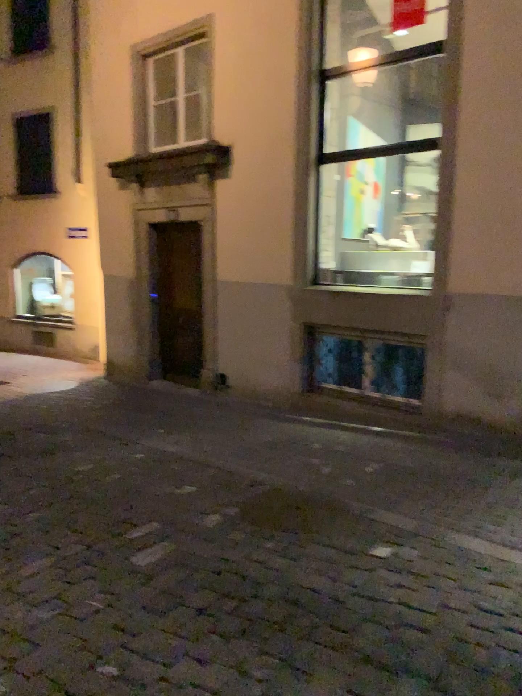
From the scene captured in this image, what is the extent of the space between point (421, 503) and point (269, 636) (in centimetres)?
176

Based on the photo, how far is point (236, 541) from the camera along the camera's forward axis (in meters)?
3.26

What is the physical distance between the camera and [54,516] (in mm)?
3645

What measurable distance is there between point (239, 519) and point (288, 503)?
411mm

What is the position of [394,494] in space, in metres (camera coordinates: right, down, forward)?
(0.91, 1.05, 3.91)

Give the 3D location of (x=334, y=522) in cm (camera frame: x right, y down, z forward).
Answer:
(45, 110, 350)

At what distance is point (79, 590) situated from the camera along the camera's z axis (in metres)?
2.72

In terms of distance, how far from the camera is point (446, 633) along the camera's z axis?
91.5 inches

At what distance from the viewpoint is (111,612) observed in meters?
2.53

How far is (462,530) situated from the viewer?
335 cm

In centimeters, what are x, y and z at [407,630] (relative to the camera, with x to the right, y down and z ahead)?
(60, 118, 234)

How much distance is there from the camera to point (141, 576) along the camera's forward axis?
284 centimetres

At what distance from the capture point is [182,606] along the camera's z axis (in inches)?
101

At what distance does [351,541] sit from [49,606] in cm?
159

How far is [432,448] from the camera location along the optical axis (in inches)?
191
